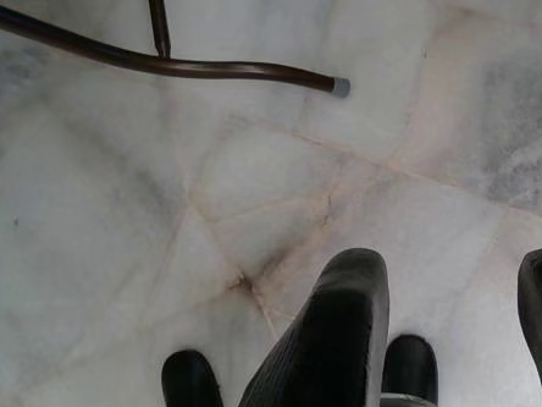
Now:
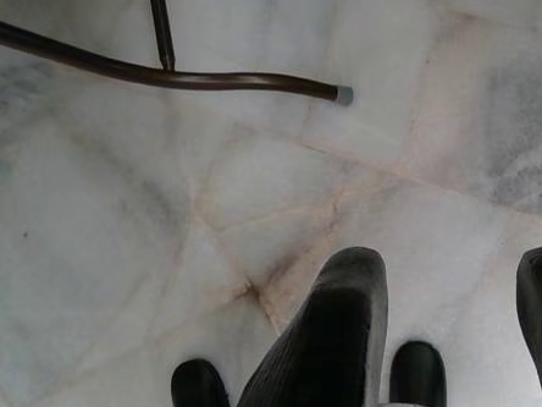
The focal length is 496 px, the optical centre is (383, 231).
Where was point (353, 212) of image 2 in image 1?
[348, 204]
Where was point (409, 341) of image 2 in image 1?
[401, 335]
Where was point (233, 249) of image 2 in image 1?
[227, 240]
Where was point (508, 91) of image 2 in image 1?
[505, 86]
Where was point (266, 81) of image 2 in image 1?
[263, 71]
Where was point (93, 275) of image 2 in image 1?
[84, 264]
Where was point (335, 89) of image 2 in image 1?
[331, 81]
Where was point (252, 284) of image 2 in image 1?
[244, 275]
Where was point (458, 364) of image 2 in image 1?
[450, 358]
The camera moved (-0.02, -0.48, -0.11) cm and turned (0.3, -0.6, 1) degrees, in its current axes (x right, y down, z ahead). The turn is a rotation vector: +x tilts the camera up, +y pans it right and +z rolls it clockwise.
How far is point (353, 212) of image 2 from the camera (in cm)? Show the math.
Same point in image 1: (348, 204)
Lens distortion: small
Without the rotation = (348, 204) rotated by (-0.3, 0.6, -1) degrees = (353, 207)
Shift in y = 207 - 212 = -5 px, too small to triangulate
Depth by eye ≈ 68.1 cm
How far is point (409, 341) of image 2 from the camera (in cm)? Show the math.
Same point in image 1: (401, 335)
Lens distortion: small
Without the rotation = (401, 335) rotated by (-0.3, 0.6, -1) degrees = (408, 337)
Shift in y = 337 - 341 = -4 px, too small to triangulate
Depth by eye ≈ 65.0 cm
